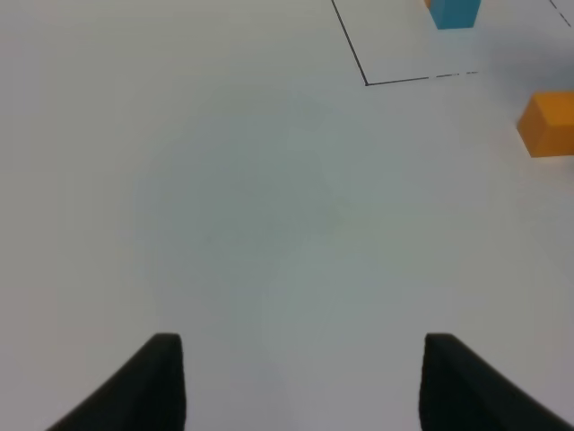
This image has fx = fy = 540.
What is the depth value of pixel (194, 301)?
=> Around 12.1 inches.
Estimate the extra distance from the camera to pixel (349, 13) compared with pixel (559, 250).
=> Around 7.1 inches.
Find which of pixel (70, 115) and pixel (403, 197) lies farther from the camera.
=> Pixel (70, 115).
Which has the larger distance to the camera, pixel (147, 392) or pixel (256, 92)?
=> Pixel (256, 92).
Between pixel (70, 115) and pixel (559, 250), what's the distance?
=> Around 13.8 inches.
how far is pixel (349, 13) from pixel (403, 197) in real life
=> Around 9.1 inches.
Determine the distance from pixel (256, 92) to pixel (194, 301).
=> Around 7.6 inches.
